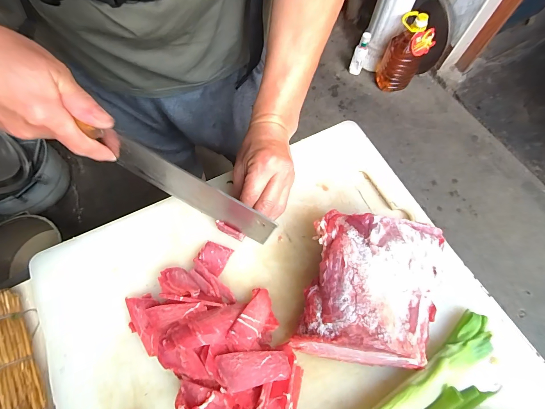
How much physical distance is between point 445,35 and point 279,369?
4.865 feet

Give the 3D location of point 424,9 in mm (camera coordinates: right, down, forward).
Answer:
(658, -843, 1181)

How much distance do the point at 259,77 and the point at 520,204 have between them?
128.5 cm

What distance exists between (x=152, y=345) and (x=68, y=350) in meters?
0.089

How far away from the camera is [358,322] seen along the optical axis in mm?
251

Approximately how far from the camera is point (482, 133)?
130.4 centimetres

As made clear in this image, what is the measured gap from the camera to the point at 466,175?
3.978 feet

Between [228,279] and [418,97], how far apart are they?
155.7 centimetres

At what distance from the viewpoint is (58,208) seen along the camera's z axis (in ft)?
3.727

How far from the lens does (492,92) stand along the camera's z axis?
1363 mm

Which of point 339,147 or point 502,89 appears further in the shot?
point 502,89

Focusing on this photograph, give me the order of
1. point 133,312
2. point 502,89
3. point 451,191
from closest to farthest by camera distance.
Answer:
point 133,312 → point 451,191 → point 502,89

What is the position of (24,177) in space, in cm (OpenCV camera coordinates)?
(-92.7, -10.0, 103.5)

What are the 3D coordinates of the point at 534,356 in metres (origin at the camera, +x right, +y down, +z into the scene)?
(0.290, 0.168, 0.306)

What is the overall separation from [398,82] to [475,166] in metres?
0.544

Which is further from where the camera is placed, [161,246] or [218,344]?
[161,246]

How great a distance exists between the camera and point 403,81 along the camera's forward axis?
1389mm

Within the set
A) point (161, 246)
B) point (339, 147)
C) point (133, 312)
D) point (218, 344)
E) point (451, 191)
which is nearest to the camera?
point (218, 344)

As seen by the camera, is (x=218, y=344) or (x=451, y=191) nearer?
(x=218, y=344)

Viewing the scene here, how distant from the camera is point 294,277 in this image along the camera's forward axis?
327 mm

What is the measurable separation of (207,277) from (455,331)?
27.2 cm

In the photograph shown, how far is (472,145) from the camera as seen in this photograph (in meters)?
1.283

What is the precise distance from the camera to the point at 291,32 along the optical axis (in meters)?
0.307
